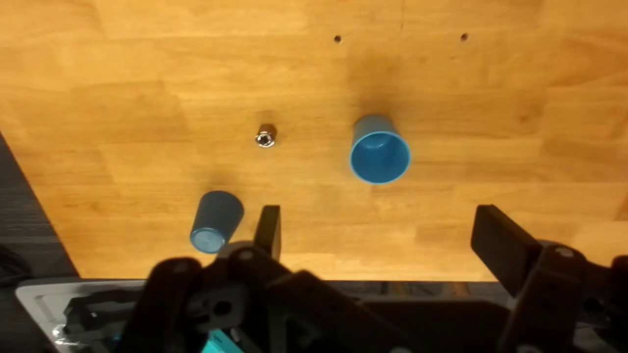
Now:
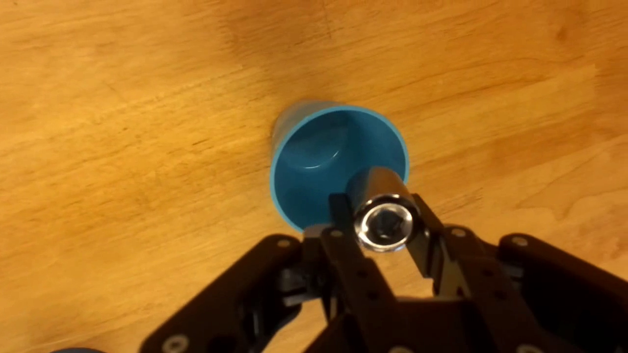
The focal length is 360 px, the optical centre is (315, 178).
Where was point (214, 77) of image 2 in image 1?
[335, 91]
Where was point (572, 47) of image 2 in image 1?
[529, 126]
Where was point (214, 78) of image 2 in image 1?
[335, 92]
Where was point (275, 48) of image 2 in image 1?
[368, 86]
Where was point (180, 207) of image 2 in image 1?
[298, 144]
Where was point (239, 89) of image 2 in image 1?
[345, 100]
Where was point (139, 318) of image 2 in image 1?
[260, 189]
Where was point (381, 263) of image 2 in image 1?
[384, 206]
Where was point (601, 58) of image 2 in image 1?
[546, 137]
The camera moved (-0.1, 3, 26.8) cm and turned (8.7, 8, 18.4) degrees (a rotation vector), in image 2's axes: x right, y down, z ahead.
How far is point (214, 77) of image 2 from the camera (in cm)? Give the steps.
Match in image 1: (335, 91)
Lens distortion: small
Corrected for the turn = (335, 91) rotated by (-8.7, -8, -18.4) degrees = (266, 152)
Disparity in y = 152 - 77 = 75 px
Pixels from centre = 152 - 178 = -26 px
Depth = (focal length × move down - pixels from centre × move ahead) / disparity = (360 × 3 - (-26) × 26.8) / 75 = (1080 - (-696.8)) / 75 = 1776.8 / 75 = 23.7 cm
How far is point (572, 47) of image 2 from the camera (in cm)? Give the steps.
Match in image 1: (529, 126)
Lens distortion: small
Corrected for the turn = (529, 126) rotated by (-8.7, -8, -18.4) degrees = (447, 130)
Disparity in x = 447 - 572 = -125 px
Pixels from centre = 447 - 315 = 132 px
Depth = (focal length × move right - pixels from centre × move ahead) / disparity = (360 × (-0.1) - 132 × 26.8) / (-125) = (-36 - 3537.6) / (-125) = -3573.6 / (-125) = 28.6 cm
